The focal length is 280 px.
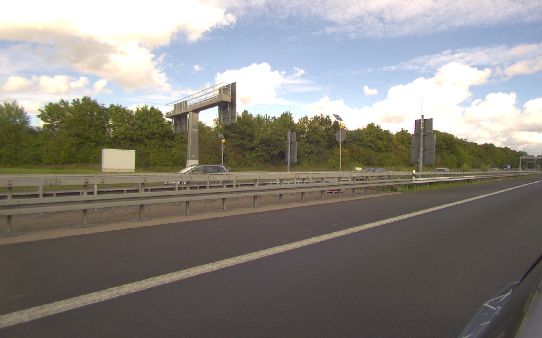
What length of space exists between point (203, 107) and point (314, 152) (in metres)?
36.3

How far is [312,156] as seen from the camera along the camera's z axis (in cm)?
6042

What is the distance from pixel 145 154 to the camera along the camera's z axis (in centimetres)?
4579

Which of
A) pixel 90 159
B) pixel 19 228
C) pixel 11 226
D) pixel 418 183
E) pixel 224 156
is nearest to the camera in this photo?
pixel 11 226

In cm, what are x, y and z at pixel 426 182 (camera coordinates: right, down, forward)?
(1234, 127, 2178)

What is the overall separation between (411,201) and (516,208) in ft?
11.3

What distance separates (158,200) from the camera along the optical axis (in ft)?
24.8

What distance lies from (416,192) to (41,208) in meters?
16.8

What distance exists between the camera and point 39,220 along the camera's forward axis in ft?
24.6

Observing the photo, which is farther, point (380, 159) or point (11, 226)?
point (380, 159)

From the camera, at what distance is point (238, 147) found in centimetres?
5296

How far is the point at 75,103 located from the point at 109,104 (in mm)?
4774

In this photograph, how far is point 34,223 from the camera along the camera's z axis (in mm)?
6960

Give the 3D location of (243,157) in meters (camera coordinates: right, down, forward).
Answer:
(-4.47, -1.47, 52.45)

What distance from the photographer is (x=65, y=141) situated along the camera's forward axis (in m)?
42.0

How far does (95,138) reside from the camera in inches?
1713

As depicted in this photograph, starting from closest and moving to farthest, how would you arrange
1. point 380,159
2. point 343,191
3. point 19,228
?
point 19,228
point 343,191
point 380,159

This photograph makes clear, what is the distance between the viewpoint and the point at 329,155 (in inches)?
2451

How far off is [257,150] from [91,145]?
2731 centimetres

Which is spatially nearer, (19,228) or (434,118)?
(19,228)

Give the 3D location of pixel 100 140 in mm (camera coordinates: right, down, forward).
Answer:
(-26298, -3762, 44109)

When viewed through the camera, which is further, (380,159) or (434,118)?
(380,159)

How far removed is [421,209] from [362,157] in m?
61.7
